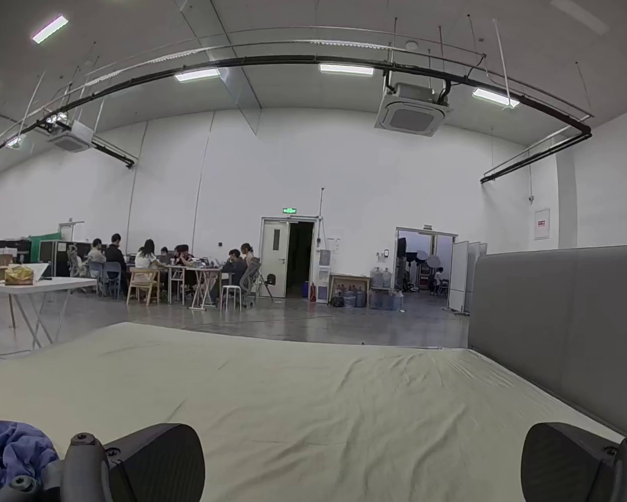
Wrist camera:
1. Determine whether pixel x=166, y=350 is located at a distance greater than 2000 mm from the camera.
no
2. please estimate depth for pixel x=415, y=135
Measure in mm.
about 8040 mm
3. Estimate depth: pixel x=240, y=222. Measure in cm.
about 815.2 cm
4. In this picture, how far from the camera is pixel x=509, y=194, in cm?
about 772.3 cm
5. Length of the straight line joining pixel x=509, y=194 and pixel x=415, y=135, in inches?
about 142.9 in
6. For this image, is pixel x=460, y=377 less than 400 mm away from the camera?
no
